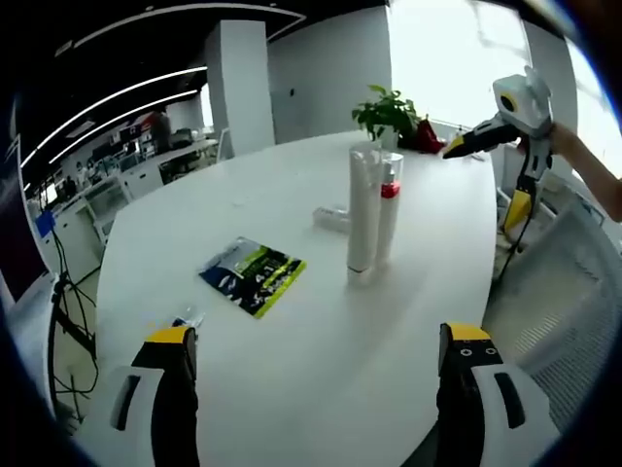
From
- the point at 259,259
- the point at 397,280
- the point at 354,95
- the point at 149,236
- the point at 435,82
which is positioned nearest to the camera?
the point at 397,280

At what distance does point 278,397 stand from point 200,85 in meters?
6.416

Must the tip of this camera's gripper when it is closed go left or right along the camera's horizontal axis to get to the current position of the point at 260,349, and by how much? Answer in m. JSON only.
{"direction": "left", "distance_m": 0.061}

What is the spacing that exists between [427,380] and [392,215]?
20.7 centimetres

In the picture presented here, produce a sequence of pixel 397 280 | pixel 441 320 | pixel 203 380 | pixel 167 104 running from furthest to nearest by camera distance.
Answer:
pixel 167 104
pixel 397 280
pixel 441 320
pixel 203 380

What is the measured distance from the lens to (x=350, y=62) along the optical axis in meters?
2.038

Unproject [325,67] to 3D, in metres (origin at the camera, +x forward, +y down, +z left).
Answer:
(2.290, -2.425, -0.136)

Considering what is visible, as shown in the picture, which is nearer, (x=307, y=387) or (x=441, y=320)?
(x=307, y=387)

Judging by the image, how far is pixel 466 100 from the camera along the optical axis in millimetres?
1428

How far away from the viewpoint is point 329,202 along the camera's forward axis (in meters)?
0.490

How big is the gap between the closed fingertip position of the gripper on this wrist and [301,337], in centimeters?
12.2

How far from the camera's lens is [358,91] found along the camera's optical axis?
2.235 metres

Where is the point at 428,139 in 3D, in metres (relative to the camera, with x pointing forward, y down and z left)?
(0.914, -0.511, -0.607)

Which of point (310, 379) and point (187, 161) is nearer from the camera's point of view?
point (310, 379)

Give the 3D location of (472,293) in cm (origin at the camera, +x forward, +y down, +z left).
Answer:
(23.9, 9.0, -24.0)

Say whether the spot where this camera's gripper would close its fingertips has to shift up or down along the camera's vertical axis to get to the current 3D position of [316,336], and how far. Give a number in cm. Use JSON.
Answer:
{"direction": "down", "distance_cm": 6.9}

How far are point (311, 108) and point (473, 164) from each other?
270.1cm

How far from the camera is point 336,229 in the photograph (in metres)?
0.389

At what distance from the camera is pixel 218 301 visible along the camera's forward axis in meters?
0.268

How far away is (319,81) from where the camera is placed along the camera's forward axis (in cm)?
247.4

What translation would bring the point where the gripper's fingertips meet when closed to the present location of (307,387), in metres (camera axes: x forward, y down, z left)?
(0.046, 0.108, 0.006)

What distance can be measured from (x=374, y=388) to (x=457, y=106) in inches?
101.43

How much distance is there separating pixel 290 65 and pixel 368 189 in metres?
3.674

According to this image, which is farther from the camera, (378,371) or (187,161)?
(187,161)

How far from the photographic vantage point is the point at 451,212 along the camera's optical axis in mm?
432

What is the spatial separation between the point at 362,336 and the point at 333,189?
42.0 centimetres

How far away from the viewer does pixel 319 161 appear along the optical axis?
0.793 meters
